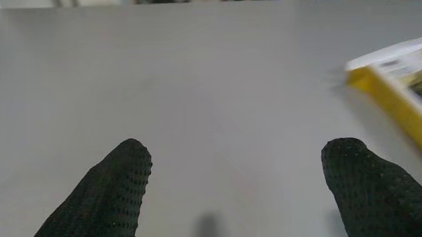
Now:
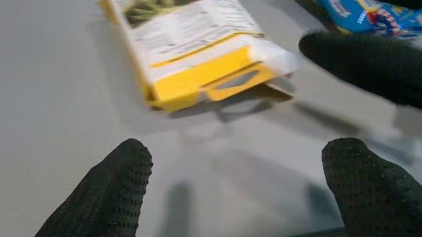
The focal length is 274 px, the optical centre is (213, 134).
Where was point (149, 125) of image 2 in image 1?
[314, 194]
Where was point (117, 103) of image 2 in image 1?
[275, 164]
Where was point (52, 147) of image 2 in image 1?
[220, 203]
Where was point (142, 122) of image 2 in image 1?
[306, 190]
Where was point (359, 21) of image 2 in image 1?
out of view
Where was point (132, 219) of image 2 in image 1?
on the gripper
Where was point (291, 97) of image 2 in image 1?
out of view
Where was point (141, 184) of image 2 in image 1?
on the gripper
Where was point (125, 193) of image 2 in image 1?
on the gripper
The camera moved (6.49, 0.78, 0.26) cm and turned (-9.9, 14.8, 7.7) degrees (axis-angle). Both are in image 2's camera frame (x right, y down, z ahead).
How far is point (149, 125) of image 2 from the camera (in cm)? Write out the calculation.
In image 1: (314, 194)
Lens distortion: small
Without the rotation = (314, 194) rotated by (9.9, -14.8, -7.7) degrees = (241, 135)
Shift in x = 241 - 149 = 92 px
Pixels from centre = 241 - 213 = 28 px
Depth = (focal length * move right - pixels from centre * move ahead) / shift = (274 * 6.49 - 28 * 0.26) / 92 = (1778.26 - 7.28) / 92 = 1770.98 / 92 = 19.2 cm
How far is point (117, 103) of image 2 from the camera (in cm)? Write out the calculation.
In image 1: (275, 164)
Lens distortion: small
Without the rotation = (275, 164) rotated by (9.9, -14.8, -7.7) degrees = (203, 113)
Shift in x = 203 - 117 = 86 px
Pixels from centre = 203 - 213 = -10 px
Depth = (focal length * move right - pixels from centre * move ahead) / shift = (274 * 6.49 - (-10) * 0.26) / 86 = (1778.26 - (-2.6)) / 86 = 1780.86 / 86 = 20.7 cm
